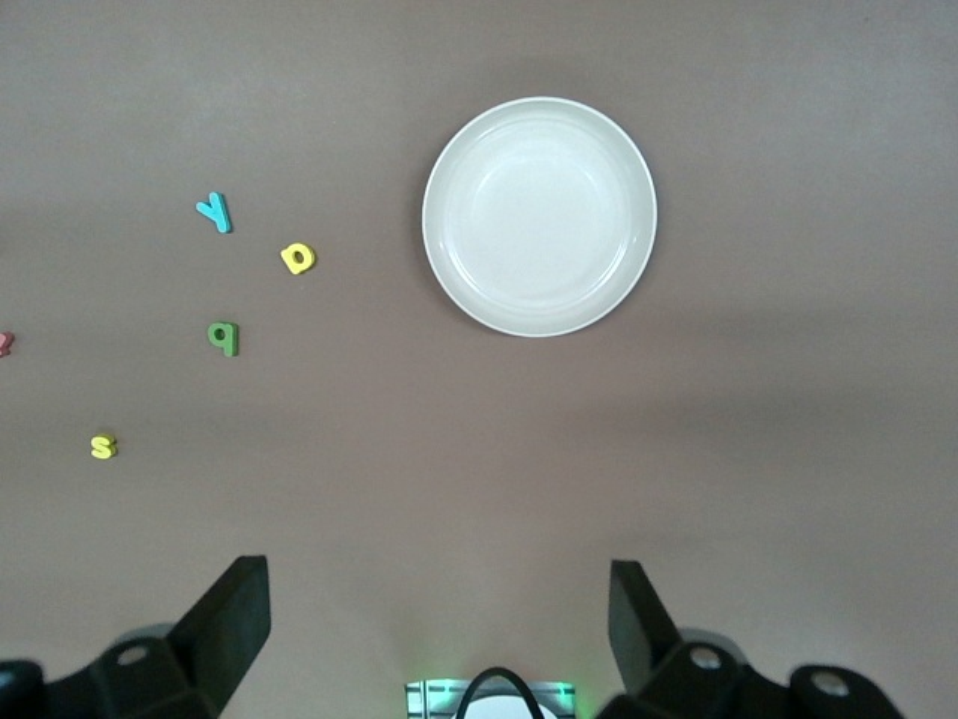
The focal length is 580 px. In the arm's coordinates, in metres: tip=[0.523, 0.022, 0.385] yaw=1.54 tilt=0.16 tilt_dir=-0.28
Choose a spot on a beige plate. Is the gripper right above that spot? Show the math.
Beige plate: at (539, 217)
Going straight down, the gripper lands at: (481, 318)
Error right in the picture ≈ 0.051 m
Error up in the picture ≈ 0.086 m
Picture right, in the arm's axes = (cos(yaw), sin(yaw)) = (cos(1.54), sin(1.54)) = (0.031, 1.000)
Picture up, in the arm's axes = (-sin(yaw), cos(yaw)) = (-1.000, 0.031)
Move = error right × picture right + error up × picture up = 0.051 × (0.031, 1.000) + 0.086 × (-1.000, 0.031) = (-0.084, 0.054) m
Goal = tip + move = (0.523, 0.022) + (-0.084, 0.054) = (0.439, 0.076) m
Length of the move = √((-0.084)² + 0.054²) = 0.100 m
Lined up (within 0.02 m)? 0.100 ≥ 0.02, so no
